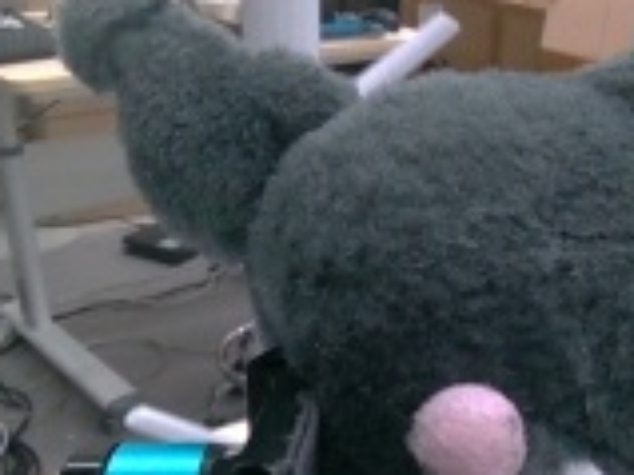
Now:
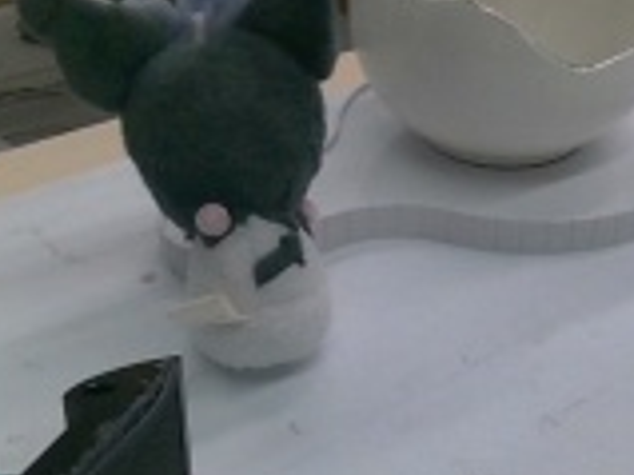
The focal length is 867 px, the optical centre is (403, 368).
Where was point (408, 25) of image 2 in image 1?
hidden
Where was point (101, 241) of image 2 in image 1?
out of view
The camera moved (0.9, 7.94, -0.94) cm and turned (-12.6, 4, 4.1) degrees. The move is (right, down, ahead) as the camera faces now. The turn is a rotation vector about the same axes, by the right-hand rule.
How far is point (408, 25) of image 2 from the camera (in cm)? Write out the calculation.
In image 1: hidden, so can't triangulate
Depth by eye ≈ 32.5 cm
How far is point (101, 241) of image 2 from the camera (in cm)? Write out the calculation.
In image 1: out of view, so can't triangulate
Depth by eye ≈ 34.7 cm
